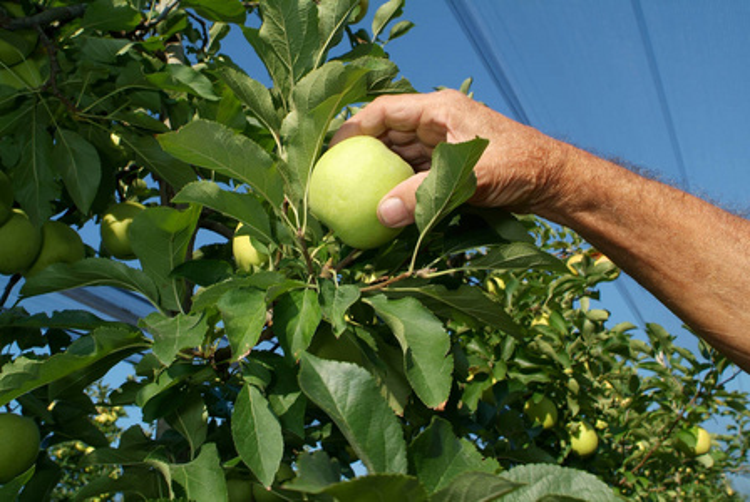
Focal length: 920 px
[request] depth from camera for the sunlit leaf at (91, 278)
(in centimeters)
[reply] 66.9 cm.
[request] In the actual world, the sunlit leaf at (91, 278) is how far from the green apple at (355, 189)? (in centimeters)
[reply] 21.5 cm.
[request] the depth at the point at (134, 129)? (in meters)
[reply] 0.839 m.
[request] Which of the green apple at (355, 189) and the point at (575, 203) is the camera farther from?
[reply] The point at (575, 203).
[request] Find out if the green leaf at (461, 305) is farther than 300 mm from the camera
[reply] Yes.
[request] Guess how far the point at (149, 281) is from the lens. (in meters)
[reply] 0.672 m.
